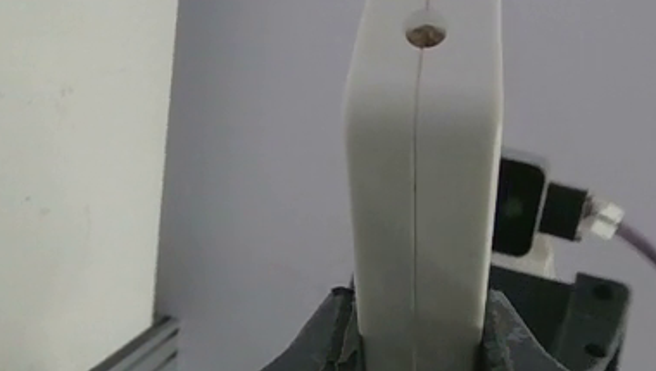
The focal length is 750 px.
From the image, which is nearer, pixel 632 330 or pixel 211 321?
pixel 632 330

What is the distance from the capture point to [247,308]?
84.8 centimetres

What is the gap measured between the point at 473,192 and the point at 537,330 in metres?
0.195

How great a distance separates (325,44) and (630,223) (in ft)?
1.178

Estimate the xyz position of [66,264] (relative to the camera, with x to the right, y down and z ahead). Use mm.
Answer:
(-211, 66, 646)

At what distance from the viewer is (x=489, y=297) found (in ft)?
0.433

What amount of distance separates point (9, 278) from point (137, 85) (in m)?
0.213

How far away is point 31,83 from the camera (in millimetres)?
560

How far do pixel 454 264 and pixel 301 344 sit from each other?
26mm

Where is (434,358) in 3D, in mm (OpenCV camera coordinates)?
(16, 26, 113)

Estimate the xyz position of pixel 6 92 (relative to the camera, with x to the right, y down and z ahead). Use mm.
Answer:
(-211, -62, 535)

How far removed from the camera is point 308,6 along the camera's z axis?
0.763m

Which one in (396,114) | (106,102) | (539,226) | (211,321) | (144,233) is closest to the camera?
(396,114)

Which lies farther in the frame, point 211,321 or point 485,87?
point 211,321

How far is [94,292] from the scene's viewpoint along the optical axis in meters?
0.696

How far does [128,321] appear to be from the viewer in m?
0.764

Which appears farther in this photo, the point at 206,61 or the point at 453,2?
the point at 206,61

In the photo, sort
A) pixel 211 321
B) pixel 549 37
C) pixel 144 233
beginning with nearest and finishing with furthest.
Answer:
pixel 549 37 < pixel 144 233 < pixel 211 321

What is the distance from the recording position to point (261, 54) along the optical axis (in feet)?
2.568

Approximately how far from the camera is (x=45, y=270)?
2.029 feet

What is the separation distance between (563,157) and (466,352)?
0.653 metres

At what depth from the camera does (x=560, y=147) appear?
72.6 cm

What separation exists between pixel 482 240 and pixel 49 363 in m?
0.616
